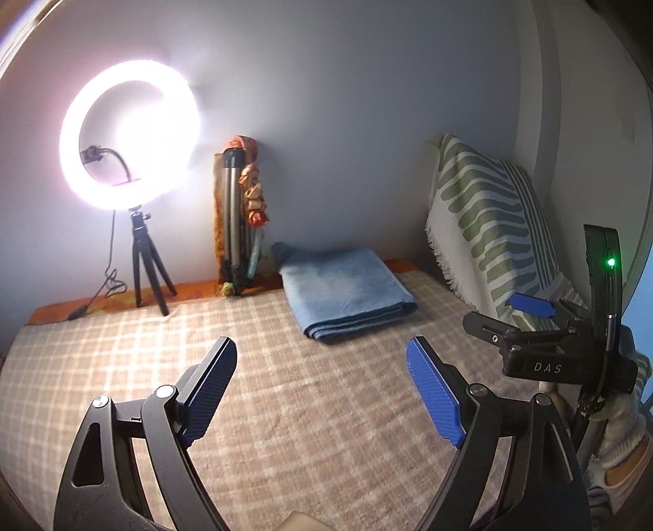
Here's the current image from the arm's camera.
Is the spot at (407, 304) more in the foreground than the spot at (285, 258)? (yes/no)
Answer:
yes
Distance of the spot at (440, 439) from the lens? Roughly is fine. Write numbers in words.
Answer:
twenty-five centimetres
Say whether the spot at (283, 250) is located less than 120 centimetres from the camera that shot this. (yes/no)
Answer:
yes
